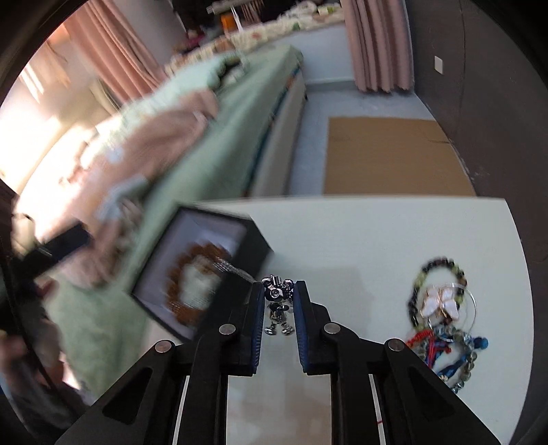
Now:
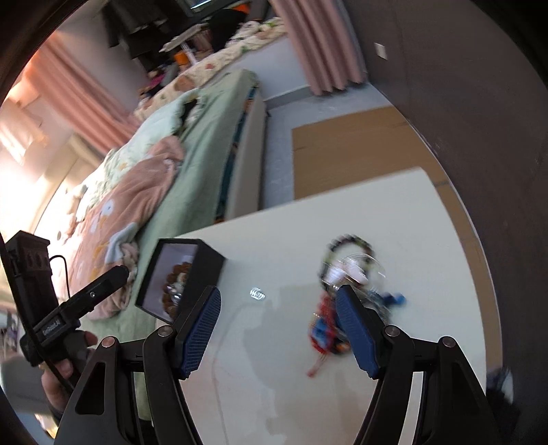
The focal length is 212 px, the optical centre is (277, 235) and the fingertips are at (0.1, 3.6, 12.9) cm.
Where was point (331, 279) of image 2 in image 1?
[425, 310]
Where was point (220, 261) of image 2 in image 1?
[264, 251]
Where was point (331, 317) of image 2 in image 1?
[431, 361]
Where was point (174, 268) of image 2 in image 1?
[189, 247]
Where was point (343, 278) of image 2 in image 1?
[437, 310]
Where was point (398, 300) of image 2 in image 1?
[484, 344]
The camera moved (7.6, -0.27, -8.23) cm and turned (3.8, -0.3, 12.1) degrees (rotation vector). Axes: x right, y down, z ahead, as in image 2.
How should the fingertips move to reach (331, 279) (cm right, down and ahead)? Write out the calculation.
In image 1: (425, 310)
Lens distortion: too large to triangulate
Depth by eye: about 20.8 cm
Right of the camera: about 5.5 cm
Down from the camera: about 4.5 cm
From the fingertips = (right, down, depth) - fingertips = (5.5, 4.5, 20.8) - (0.1, 3.6, 12.9) = (5.4, 0.9, 7.9) cm
Would the fingertips close on that exact spot? no
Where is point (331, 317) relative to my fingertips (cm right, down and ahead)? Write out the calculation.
In image 1: (431, 361)
Lens distortion: too large to triangulate
Depth by eye: about 17.6 cm
Right of the camera: about 4.9 cm
Down from the camera: about 7.4 cm
From the fingertips = (right, down, depth) - fingertips = (4.9, 7.4, 17.6) - (0.1, 3.6, 12.9) = (4.8, 3.8, 4.7) cm
Would the fingertips close on that exact spot? no
